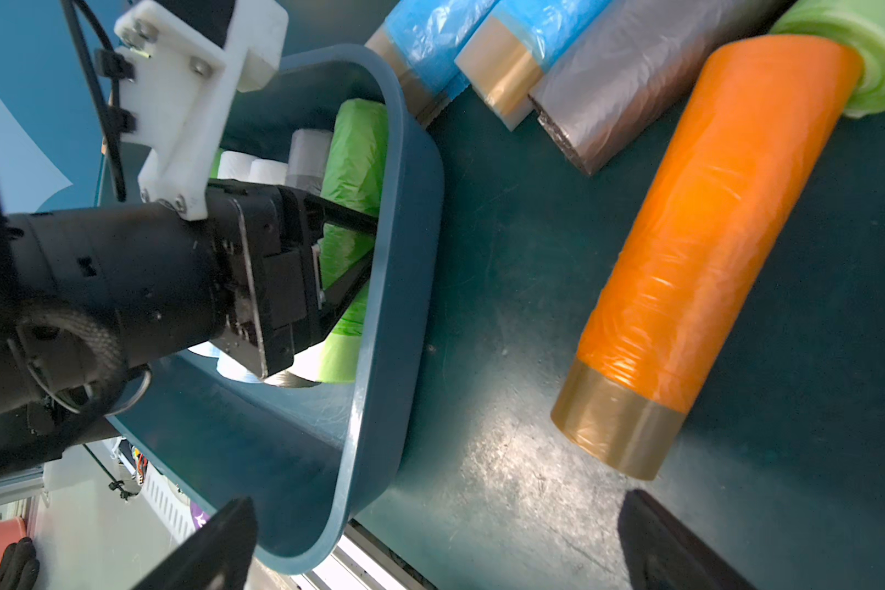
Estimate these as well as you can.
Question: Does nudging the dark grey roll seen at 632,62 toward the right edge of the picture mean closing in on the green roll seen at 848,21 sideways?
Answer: yes

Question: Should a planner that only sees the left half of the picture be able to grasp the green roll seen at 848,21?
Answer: no

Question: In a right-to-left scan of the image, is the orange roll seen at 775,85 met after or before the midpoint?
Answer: before

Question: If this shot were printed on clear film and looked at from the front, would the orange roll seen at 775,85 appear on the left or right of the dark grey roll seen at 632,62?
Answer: right

